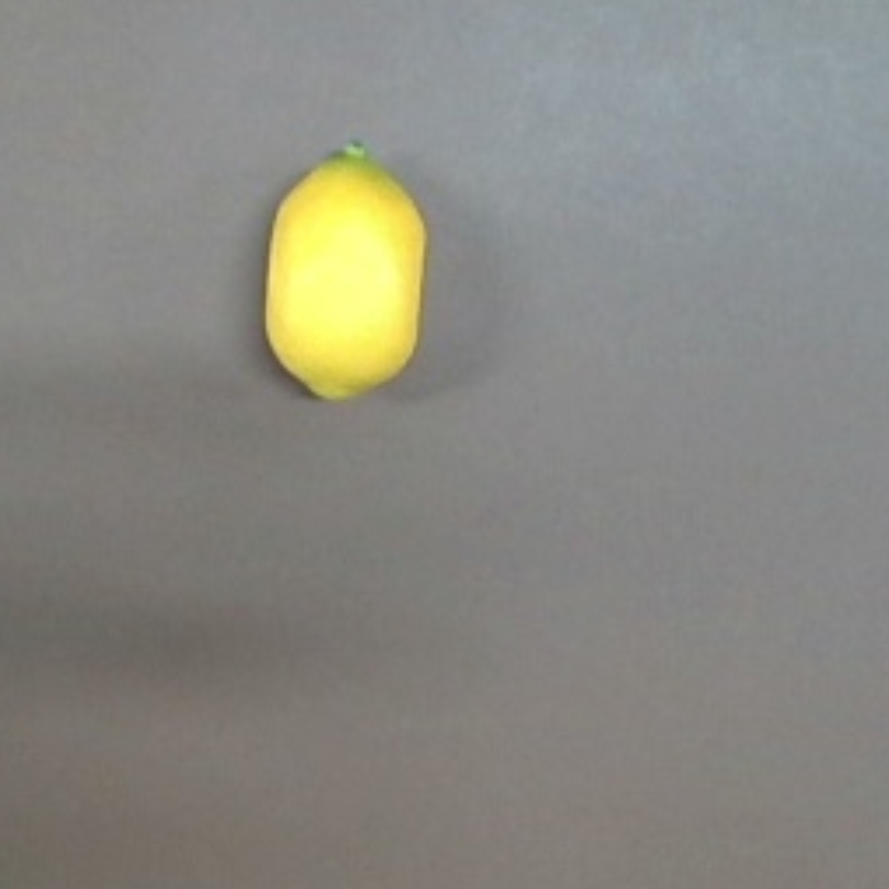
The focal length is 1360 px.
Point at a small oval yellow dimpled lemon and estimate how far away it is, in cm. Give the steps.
Position in the image: (348, 229)
Opposite edges: (336, 398), (355, 146)
Span in the image = sqrt((355 - 336)^2 + (398 - 146)^2) = 253 px
Real span ≈ 9.0 cm
Distance = focal length * real span / span in the image = 1360 * 9.0 / 253 = 48.4 cm
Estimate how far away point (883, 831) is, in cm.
57.5
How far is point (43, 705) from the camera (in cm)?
60.2
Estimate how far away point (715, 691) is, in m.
0.567
